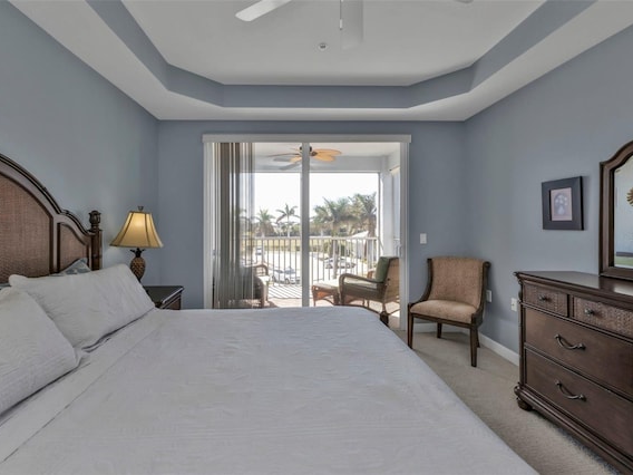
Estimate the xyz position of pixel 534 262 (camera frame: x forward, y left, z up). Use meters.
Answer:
(2.97, -1.89, -0.22)

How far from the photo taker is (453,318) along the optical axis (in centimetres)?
325

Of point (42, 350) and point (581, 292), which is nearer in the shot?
point (42, 350)

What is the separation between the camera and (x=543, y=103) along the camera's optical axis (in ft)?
9.32

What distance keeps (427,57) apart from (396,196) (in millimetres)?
1553

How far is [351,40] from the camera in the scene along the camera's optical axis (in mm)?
2055

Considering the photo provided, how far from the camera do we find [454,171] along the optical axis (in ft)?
13.2

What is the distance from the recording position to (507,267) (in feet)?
10.9

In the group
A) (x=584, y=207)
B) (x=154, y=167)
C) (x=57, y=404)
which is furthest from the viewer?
(x=154, y=167)

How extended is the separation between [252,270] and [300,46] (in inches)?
93.9

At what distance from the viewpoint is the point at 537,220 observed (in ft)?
9.62

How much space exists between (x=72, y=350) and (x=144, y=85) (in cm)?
239

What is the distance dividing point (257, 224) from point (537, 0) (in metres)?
3.10

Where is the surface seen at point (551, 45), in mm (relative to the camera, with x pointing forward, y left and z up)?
(2331, -1600, 1312)

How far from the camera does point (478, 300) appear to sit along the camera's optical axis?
3.42m

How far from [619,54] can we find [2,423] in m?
3.53

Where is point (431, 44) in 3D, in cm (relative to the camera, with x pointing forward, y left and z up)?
(276, -93, 157)

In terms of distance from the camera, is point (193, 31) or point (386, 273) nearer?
point (193, 31)

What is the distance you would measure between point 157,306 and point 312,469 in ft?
6.95

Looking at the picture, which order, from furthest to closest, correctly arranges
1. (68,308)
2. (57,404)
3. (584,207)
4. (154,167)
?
(154,167), (584,207), (68,308), (57,404)

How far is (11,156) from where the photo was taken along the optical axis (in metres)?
1.83

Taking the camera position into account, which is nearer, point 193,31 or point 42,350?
point 42,350

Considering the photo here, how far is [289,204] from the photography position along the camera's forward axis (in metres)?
4.05
